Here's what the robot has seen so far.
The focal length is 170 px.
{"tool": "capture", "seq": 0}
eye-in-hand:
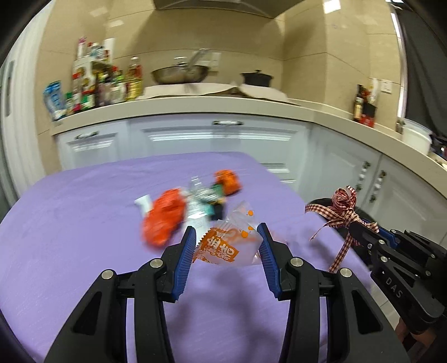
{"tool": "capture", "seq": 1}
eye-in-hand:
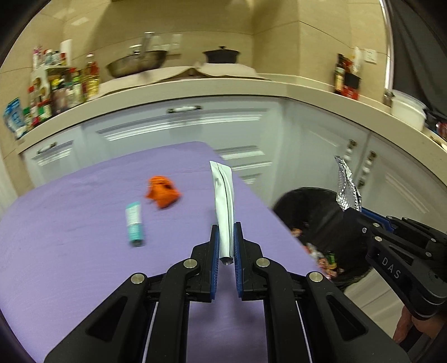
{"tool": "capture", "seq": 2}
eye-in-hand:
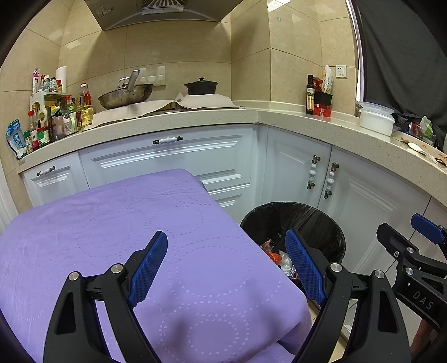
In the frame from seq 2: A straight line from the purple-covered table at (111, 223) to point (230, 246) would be twenty-five centimetres long.
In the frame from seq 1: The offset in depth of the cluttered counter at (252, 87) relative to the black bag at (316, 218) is eleven centimetres.
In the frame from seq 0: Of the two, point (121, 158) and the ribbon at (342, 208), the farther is point (121, 158).
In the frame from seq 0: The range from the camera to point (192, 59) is fifty-four centimetres.
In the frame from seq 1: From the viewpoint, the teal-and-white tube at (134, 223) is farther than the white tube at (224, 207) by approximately eight centimetres.
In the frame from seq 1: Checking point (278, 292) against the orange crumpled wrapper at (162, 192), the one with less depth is point (278, 292).
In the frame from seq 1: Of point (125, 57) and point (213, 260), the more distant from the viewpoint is point (125, 57).
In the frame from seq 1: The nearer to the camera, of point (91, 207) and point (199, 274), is point (199, 274).
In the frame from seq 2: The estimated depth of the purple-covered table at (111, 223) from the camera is twenty-nine centimetres.
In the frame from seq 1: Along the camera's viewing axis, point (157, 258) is eighteen centimetres out.
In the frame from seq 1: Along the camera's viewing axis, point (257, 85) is fifty-four centimetres out.
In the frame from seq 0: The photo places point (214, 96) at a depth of fifty-seven centimetres.
